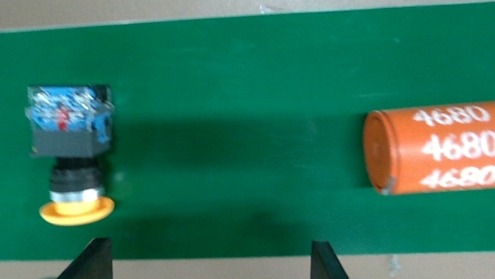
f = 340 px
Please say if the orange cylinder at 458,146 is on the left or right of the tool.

right

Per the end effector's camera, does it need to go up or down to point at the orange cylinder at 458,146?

up

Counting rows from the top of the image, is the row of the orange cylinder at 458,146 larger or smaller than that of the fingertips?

smaller

